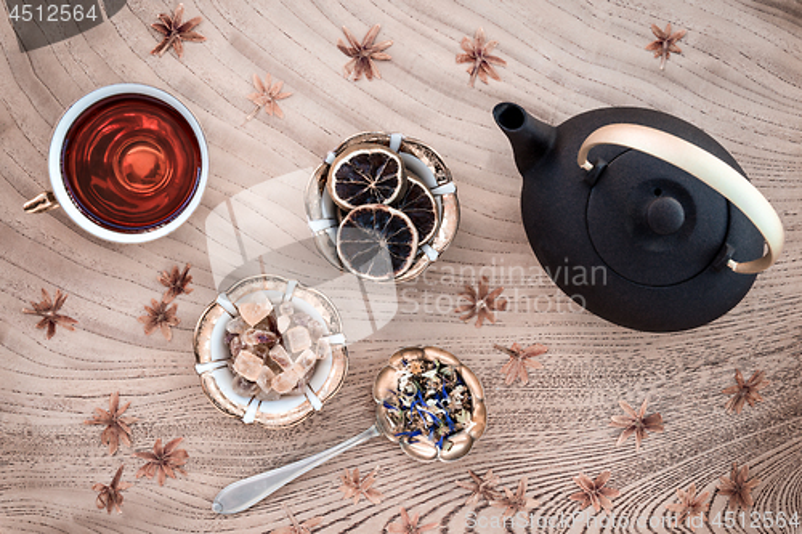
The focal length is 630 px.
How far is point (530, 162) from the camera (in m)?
0.332
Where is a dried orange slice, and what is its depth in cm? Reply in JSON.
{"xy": [377, 242], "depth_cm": 34.7}
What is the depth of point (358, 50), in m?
0.396
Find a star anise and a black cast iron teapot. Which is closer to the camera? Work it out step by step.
Star anise: at (114, 424), depth ≈ 39.8 cm
Black cast iron teapot: at (640, 215), depth ≈ 29.9 cm
Compare the depths: 29.9 < 39.8
Closer to the camera: black cast iron teapot
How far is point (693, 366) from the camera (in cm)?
40.3
